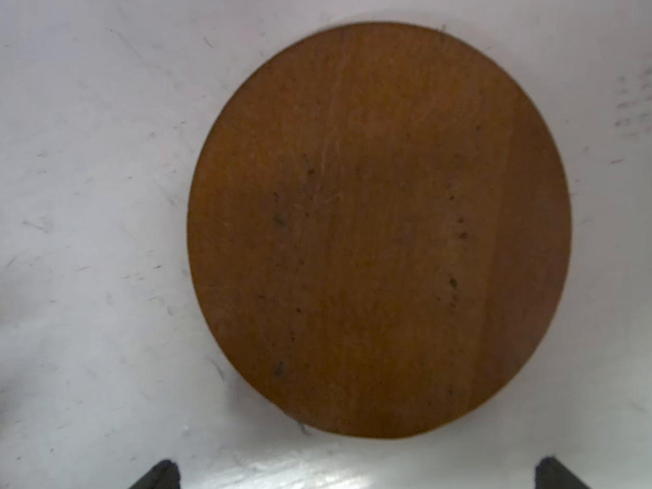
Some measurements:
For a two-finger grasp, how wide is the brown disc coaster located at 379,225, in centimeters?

10.9 cm

